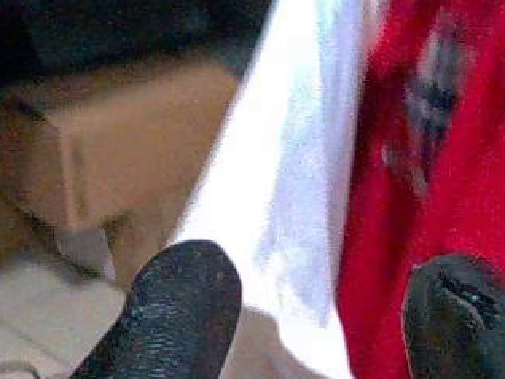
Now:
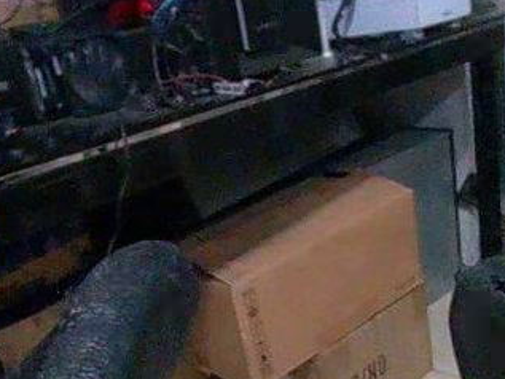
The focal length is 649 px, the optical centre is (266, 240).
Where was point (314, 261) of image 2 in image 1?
[141, 124]
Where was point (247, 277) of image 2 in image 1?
[76, 127]
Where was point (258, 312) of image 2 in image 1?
[82, 161]
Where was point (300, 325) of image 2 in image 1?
[119, 179]
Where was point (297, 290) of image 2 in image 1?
[121, 146]
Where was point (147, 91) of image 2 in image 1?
out of view
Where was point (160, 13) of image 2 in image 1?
out of view
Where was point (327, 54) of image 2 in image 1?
out of view
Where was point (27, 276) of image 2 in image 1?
out of view
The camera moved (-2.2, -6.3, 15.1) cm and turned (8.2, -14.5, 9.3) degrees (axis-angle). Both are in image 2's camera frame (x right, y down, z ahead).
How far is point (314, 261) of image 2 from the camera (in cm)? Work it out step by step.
Match in image 1: (141, 124)
Lens distortion: small
Corrected for the turn = (141, 124) rotated by (-8.2, 14.5, -9.3) degrees = (298, 227)
Disparity in y = 227 − 261 = -34 px
Pixels from centre = 227 − 240 = -13 px
Depth = (focal length × move down − pixels from centre × move ahead) / disparity = (649 × (-6.3) − (-13) × 15.1) / (-34) = (-4088.7 − (-196.3)) / (-34) = -3892.4 / (-34) = 114.5 cm
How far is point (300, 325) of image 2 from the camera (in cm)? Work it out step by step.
Match in image 1: (119, 179)
Lens distortion: small
Corrected for the turn = (119, 179) rotated by (-8.2, 14.5, -9.3) degrees = (285, 283)
Disparity in y = 283 − 325 = -42 px
Pixels from centre = 283 − 240 = 43 px
Depth = (focal length × move down − pixels from centre × move ahead) / disparity = (649 × (-6.3) − 43 × 15.1) / (-42) = (-4088.7 − 649.3) / (-42) = -4738 / (-42) = 112.8 cm
